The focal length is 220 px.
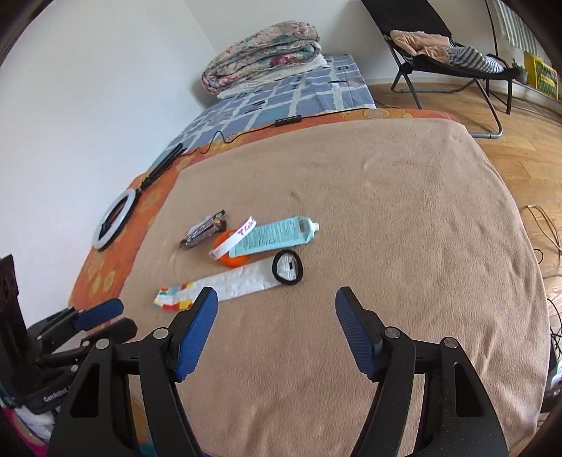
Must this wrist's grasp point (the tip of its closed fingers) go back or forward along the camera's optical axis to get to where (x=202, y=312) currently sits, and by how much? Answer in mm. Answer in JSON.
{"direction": "back", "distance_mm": 38}

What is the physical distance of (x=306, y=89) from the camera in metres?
0.674

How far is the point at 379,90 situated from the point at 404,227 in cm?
144.5

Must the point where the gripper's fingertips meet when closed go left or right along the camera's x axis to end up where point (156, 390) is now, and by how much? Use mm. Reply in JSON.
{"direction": "left", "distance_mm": 37}

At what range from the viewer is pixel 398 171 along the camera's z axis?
26.0cm

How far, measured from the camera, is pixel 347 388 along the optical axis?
143 mm

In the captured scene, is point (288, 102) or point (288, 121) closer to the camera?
point (288, 121)

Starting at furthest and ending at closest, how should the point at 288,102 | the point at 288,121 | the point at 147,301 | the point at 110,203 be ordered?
1. the point at 110,203
2. the point at 288,102
3. the point at 288,121
4. the point at 147,301

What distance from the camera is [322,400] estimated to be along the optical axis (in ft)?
0.475

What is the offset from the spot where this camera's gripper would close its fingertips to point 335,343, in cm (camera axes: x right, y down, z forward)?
(5.2, 6.3, 4.3)

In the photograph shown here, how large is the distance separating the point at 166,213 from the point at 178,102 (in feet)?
3.255

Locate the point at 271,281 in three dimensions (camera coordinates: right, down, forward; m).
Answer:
(-0.005, 0.050, 0.227)

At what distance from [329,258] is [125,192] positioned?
2.454ft

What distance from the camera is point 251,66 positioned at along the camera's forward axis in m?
0.929

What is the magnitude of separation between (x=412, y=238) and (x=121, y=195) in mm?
857

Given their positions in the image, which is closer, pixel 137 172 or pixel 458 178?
pixel 458 178

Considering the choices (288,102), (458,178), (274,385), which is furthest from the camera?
(288,102)

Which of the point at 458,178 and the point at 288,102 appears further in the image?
the point at 288,102

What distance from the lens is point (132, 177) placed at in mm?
803

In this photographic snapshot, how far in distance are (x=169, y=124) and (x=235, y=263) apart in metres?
1.096

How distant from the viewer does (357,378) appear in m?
0.146

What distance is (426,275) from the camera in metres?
0.174

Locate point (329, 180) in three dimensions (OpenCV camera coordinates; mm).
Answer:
(75, -75, 295)

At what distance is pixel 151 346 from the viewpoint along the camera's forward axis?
0.063 m

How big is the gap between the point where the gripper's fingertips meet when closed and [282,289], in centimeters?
9.8

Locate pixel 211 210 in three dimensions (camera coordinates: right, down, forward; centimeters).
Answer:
(-11.1, -4.0, 35.8)

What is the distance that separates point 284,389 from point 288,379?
0.038 feet
